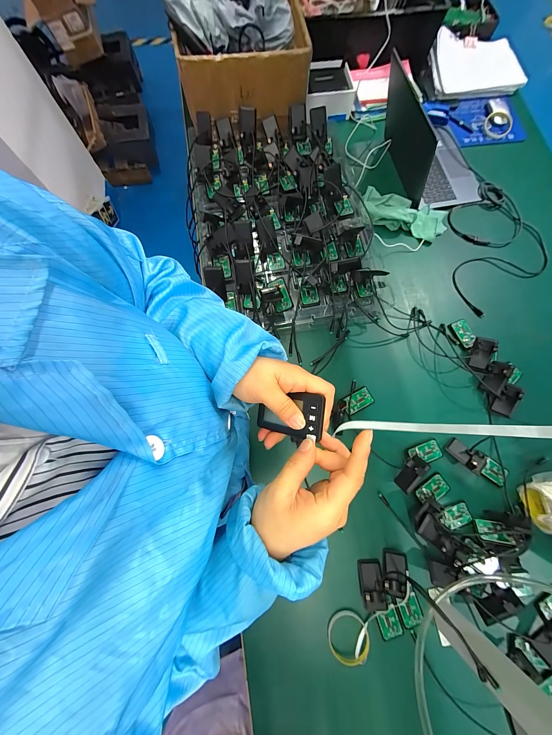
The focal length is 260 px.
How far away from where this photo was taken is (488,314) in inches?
28.76

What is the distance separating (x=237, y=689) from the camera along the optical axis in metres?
0.56

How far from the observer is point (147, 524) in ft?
0.61

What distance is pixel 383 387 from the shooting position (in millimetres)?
656

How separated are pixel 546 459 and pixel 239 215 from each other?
984 mm

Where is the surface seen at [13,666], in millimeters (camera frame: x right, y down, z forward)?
(-130, 149, 127)

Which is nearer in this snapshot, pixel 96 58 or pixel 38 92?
pixel 38 92

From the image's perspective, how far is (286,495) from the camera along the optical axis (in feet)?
0.75

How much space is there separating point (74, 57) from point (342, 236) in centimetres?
218.8

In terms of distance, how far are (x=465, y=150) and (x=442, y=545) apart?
47.74 inches

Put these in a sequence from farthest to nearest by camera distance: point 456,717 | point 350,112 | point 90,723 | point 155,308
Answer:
point 350,112, point 456,717, point 155,308, point 90,723

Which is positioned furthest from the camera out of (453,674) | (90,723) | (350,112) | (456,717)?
(350,112)

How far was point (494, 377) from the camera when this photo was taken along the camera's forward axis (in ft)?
2.08

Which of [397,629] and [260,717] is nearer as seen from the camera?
[397,629]

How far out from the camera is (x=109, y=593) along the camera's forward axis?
16.8 cm

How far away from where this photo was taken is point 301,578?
219mm

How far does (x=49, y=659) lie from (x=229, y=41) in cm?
116.7

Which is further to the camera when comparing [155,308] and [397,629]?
[397,629]

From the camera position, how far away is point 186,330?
0.952 feet

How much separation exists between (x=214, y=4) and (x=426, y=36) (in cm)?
69.4

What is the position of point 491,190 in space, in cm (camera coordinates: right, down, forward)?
(68.6, -56.2, 81.3)

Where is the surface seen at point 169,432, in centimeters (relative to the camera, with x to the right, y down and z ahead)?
(-9.1, 5.6, 21.9)

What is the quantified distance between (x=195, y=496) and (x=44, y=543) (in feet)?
0.34
